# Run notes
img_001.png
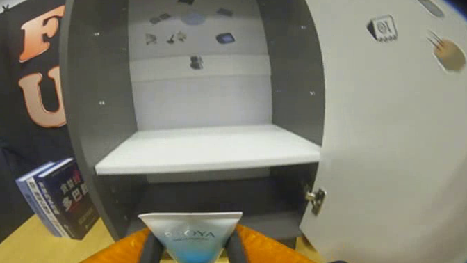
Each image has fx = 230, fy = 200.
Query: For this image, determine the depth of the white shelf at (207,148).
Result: 39.2 centimeters
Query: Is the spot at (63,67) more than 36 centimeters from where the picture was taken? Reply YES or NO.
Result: NO
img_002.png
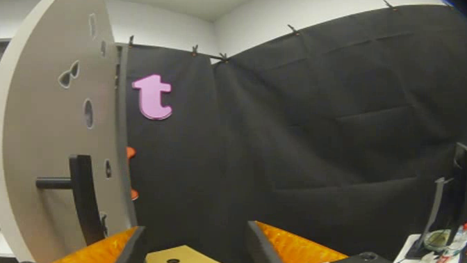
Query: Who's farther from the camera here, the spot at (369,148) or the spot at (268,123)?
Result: the spot at (268,123)
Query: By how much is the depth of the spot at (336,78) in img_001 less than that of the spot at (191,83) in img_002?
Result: 100.2 centimeters
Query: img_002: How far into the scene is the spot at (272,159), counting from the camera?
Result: 112.3 centimeters
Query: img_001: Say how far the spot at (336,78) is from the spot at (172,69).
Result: 44.9 centimeters
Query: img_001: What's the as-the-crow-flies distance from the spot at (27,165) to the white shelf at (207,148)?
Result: 96.5 centimeters
